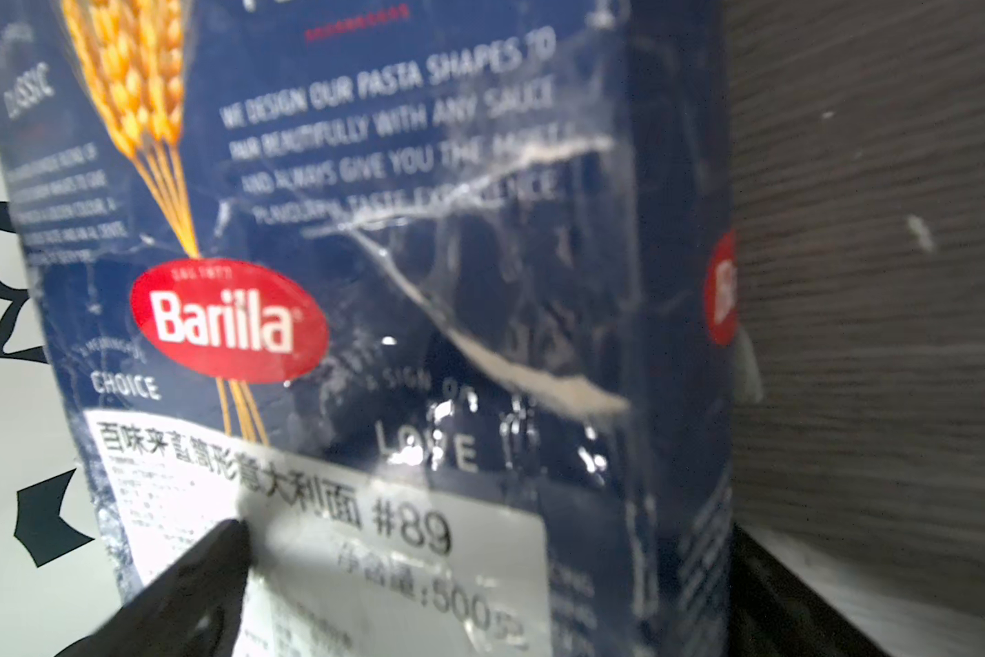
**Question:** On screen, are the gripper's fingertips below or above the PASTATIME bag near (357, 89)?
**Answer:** Below

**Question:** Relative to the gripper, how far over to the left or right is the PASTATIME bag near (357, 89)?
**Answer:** Left by 1.4cm

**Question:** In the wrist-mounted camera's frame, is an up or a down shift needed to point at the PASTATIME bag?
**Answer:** Up

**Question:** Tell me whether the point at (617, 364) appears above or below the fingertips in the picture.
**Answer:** Above

